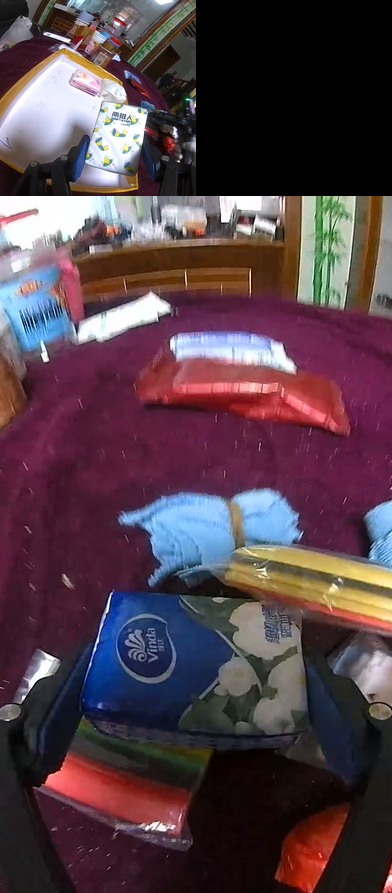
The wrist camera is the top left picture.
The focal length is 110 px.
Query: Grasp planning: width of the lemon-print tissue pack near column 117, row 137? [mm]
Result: about 53 millimetres
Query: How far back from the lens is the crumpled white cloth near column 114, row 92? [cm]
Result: about 28.1 centimetres
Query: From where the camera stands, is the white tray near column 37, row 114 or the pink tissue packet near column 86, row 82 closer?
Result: the white tray
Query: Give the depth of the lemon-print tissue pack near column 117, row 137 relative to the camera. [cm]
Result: about 10.7 centimetres
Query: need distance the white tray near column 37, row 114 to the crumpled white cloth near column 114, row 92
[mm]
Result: about 193 millimetres
